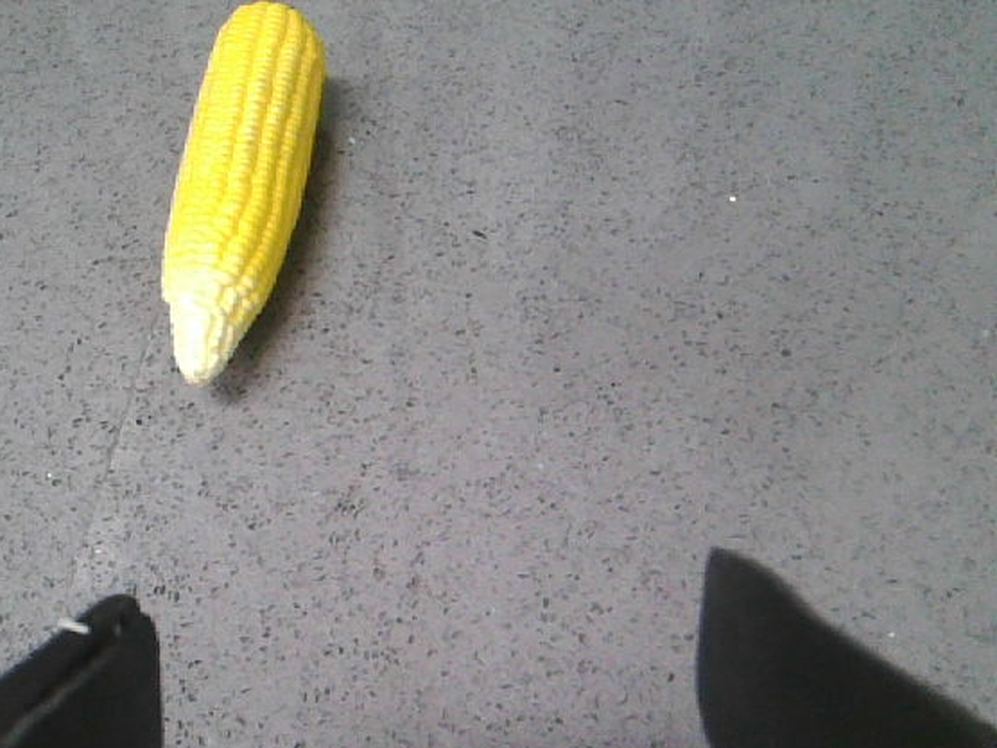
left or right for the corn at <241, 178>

left

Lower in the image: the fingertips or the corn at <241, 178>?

the fingertips

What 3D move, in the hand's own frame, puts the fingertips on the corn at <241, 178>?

left 6.9 cm, then up 3.7 cm, then forward 23.2 cm

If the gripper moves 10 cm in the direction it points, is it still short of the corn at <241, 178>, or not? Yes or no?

yes

